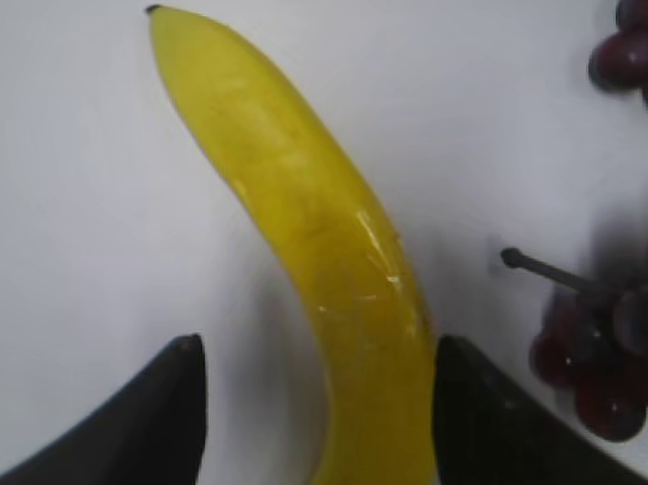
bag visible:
false
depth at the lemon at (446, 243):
not in the image
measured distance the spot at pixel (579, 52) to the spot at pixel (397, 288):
7.3 centimeters
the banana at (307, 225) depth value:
13.5 centimeters
